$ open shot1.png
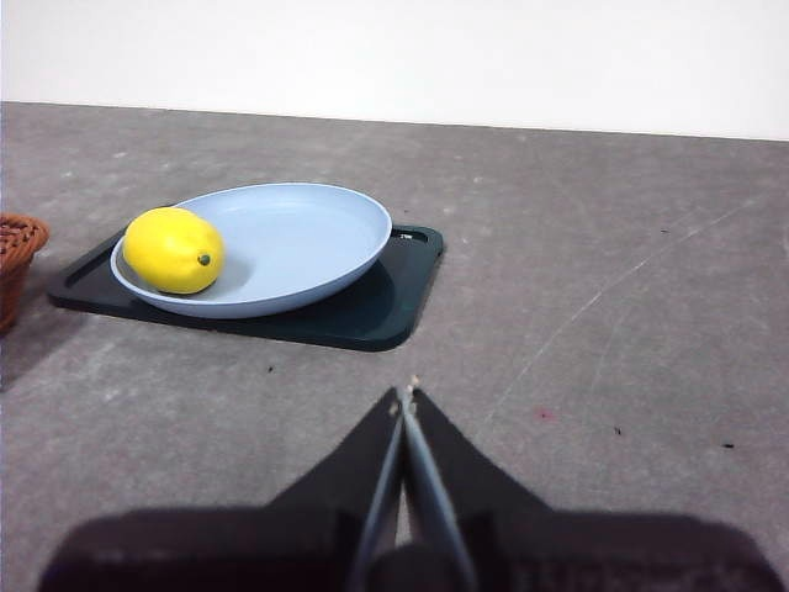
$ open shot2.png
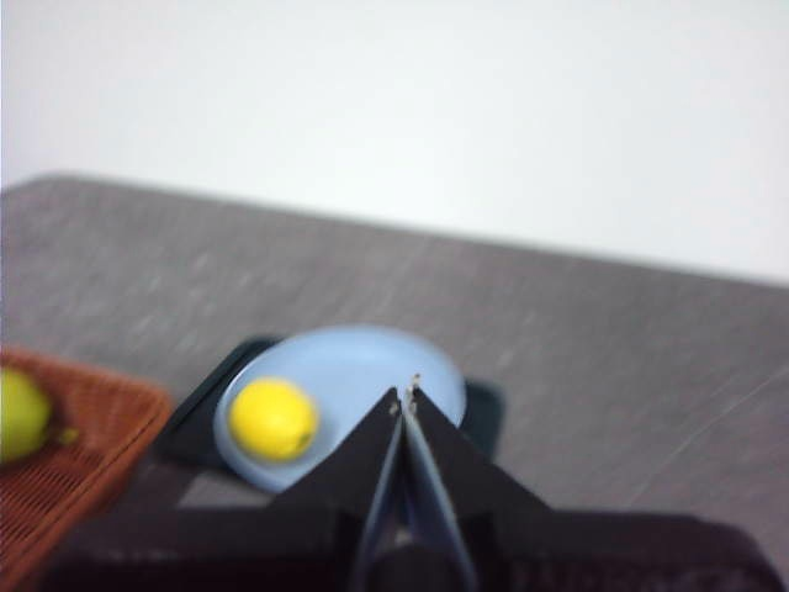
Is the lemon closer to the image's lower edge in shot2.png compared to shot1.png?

Yes

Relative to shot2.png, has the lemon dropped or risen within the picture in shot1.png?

Risen

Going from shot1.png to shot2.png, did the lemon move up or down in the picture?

Down

